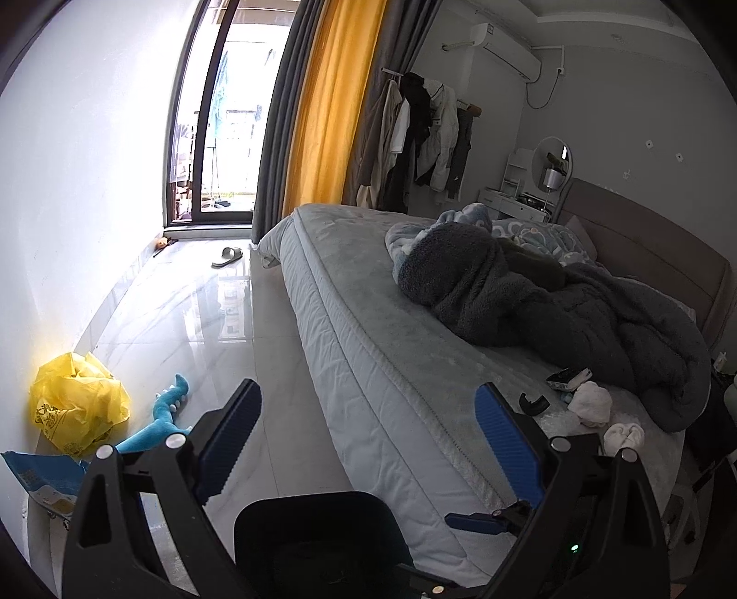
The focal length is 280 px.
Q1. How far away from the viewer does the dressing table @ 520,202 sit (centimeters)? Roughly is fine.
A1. The camera is 212 cm from the dressing table @ 520,202.

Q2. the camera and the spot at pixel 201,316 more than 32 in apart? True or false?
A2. true

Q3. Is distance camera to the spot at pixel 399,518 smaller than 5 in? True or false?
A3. false

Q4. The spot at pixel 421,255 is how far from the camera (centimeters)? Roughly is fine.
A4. Close to 46 cm.

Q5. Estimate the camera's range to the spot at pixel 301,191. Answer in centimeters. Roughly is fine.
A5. Its depth is about 174 cm.

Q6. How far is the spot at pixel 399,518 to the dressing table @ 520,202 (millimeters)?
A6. I'd say 2542 mm.

